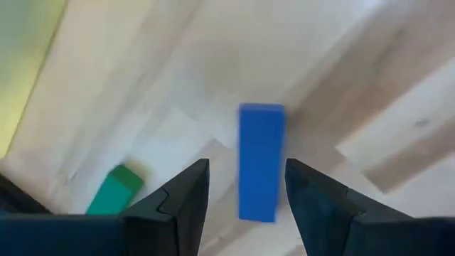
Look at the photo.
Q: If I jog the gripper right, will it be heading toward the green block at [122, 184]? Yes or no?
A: No
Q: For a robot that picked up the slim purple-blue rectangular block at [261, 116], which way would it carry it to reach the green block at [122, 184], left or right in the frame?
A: Left
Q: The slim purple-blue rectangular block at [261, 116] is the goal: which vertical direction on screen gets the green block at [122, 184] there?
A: Up
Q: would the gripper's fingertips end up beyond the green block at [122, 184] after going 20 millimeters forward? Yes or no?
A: No
